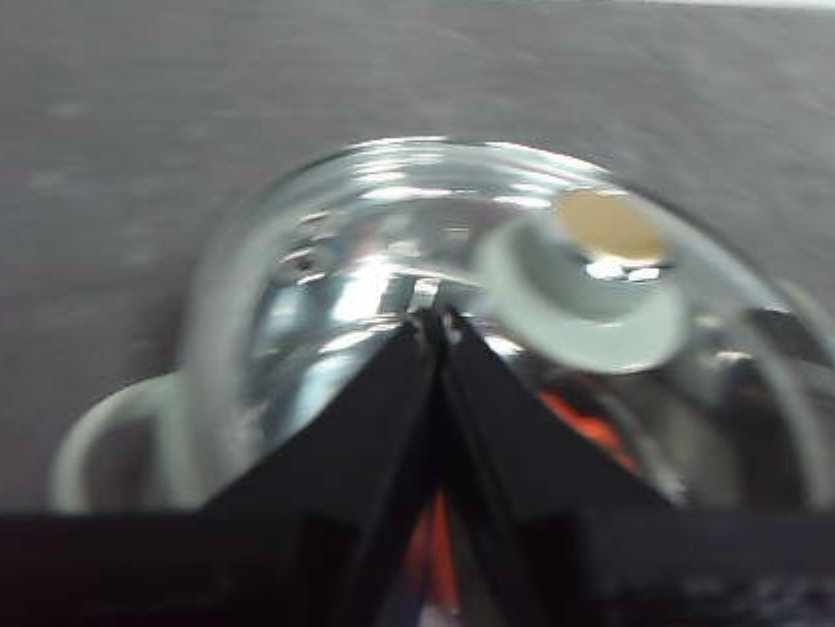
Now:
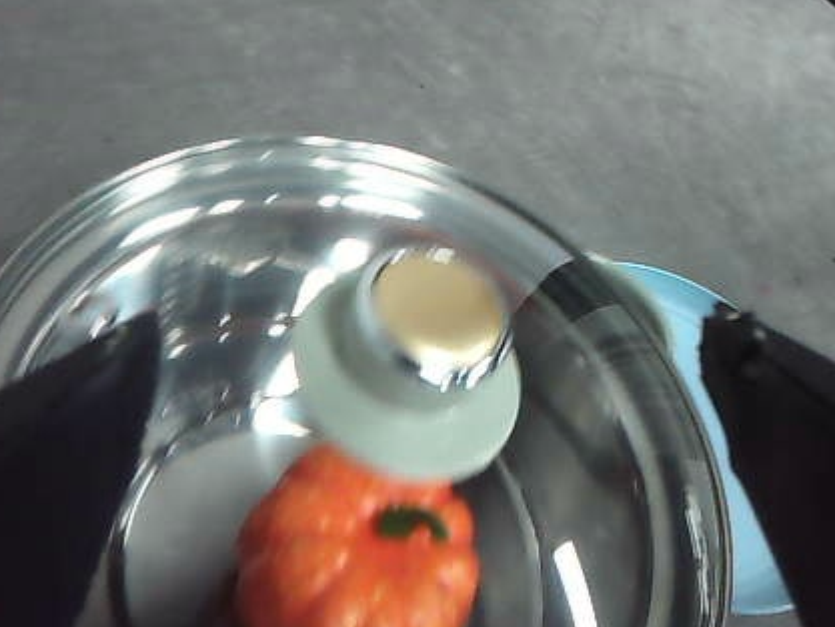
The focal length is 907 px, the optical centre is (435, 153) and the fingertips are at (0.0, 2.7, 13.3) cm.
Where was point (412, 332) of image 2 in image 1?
[587, 242]
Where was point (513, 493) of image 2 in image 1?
[649, 455]
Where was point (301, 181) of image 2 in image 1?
[487, 180]
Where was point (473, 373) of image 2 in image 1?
[637, 273]
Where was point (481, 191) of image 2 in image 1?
[650, 199]
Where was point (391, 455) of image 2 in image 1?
[562, 343]
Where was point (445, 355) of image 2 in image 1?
[614, 258]
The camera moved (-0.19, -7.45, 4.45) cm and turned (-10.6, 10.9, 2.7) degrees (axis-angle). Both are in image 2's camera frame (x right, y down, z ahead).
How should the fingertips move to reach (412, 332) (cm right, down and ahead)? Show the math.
In image 1: (587, 242)
Lens distortion: small
Without the rotation = (587, 242) rotated by (10.6, -10.9, -2.7) degrees = (413, 70)
Parallax in y = 70 - 332 = -262 px
Pixels from centre = 70 - 153 = -83 px
Depth = (focal length × move down - pixels from centre × move ahead) / parallax = (907 × (-7.45) - (-83) × 4.45) / (-262) = (-6757.15 - (-369.35)) / (-262) = -6387.8 / (-262) = 24.4 cm
Right of the camera = (x - centre x) × depth / focal length = (412 - 435) × 24.4 / 907 = -0.6 cm
Down from the camera = (y - centre y) × depth / focal length = (332 - 153) × 24.4 / 907 = 4.8 cm
Offset = (right, down, depth) - fingertips = (-0.6, 4.8, 24.4) - (0.0, 2.7, 13.3) = (-0.6, 2.1, 11.1) cm
Would closing now pinch that exact spot? no
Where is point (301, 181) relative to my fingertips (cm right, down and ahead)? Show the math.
In image 1: (487, 180)
Lens distortion: small
Without the rotation = (487, 180) rotated by (10.6, -10.9, -2.7) degrees = (310, 12)
Parallax in y = 12 - 181 = -169 px
Pixels from centre = 12 - 153 = -141 px
Depth = (focal length × move down - pixels from centre × move ahead) / parallax = (907 × (-7.45) - (-141) × 4.45) / (-169) = (-6757.15 - (-627.45)) / (-169) = -6129.7 / (-169) = 36.3 cm
Right of the camera = (x - centre x) × depth / focal length = (301 - 435) × 36.3 / 907 = -5.4 cm
Down from the camera = (y - centre y) × depth / focal length = (181 - 153) × 36.3 / 907 = 1.1 cm
Offset = (right, down, depth) - fingertips = (-5.4, 1.1, 36.3) - (0.0, 2.7, 13.3) = (-5.4, -1.6, 23.0) cm
Would closing now pinch that exact spot? no
